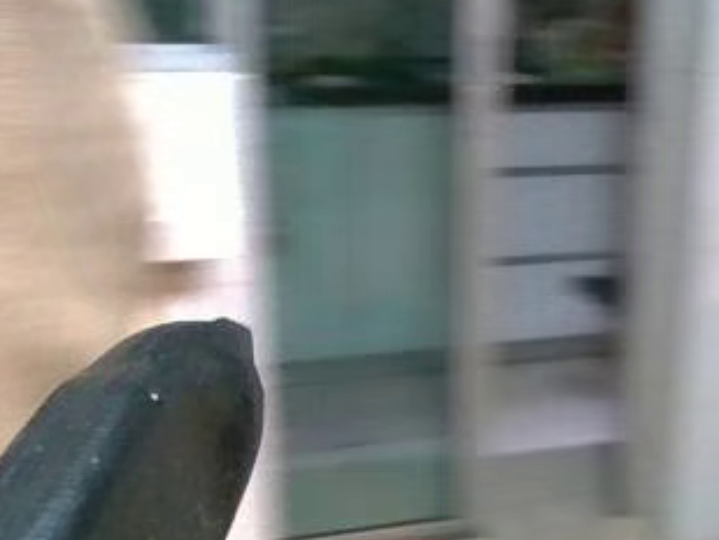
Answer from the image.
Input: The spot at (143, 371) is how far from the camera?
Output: 8.2 centimetres.
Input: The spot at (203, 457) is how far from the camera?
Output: 8.7 centimetres.
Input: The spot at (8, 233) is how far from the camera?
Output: 23.7 centimetres.
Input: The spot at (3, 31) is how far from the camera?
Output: 23.9 centimetres.
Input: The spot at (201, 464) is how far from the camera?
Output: 8.7 centimetres.
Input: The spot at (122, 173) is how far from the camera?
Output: 36.5 centimetres.
